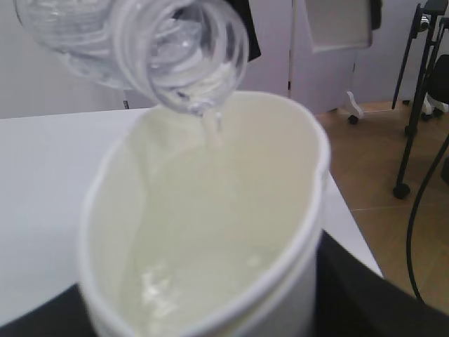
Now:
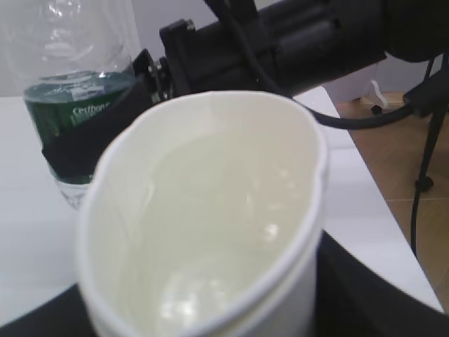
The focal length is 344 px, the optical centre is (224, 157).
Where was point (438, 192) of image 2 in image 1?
[415, 198]
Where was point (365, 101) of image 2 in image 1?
[342, 111]
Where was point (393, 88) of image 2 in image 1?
[369, 99]
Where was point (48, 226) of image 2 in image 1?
[11, 256]
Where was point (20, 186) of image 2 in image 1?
out of view
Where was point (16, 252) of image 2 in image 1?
out of view
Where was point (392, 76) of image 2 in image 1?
[366, 87]
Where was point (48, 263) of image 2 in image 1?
[10, 296]
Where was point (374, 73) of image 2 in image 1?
[349, 84]
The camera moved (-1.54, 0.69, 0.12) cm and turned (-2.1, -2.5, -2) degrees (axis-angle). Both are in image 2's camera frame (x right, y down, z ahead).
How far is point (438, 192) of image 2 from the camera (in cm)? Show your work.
Same point in image 1: (415, 198)
Lens distortion: small
With the camera's turn undone = (415, 198) rotated by (2.1, 2.5, 2) degrees = (433, 193)
Disparity in x = 433 − 438 = -5 px, too small to triangulate
Depth by eye ≈ 130.4 cm
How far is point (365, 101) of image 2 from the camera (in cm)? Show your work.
Same point in image 1: (342, 111)
Lens distortion: small
With the camera's turn undone = (342, 111) rotated by (2.1, 2.5, 2) degrees = (362, 102)
Disparity in x = 362 − 365 = -3 px, too small to triangulate
Depth by eye ≈ 184.6 cm
